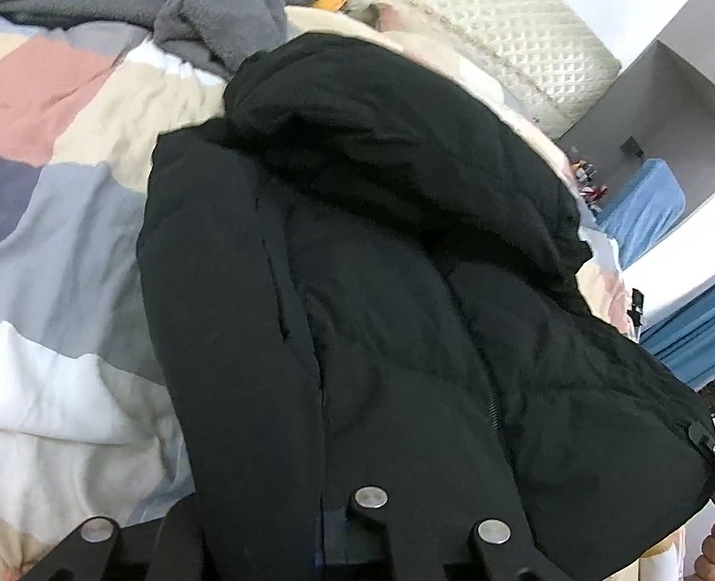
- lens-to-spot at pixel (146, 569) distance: 2.1 inches
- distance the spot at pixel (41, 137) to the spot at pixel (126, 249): 6.3 inches
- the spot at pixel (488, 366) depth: 11.3 inches
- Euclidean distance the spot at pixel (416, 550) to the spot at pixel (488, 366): 9.5 inches
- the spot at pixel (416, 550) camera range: 2.4 inches
